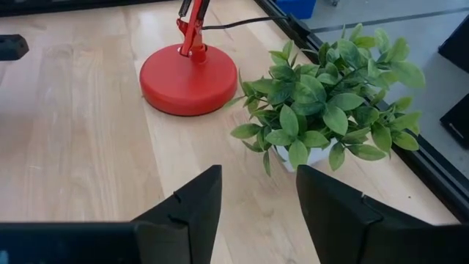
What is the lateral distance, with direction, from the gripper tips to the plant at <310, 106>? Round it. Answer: Close to 5 cm right.
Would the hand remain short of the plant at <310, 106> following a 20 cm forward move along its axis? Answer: no
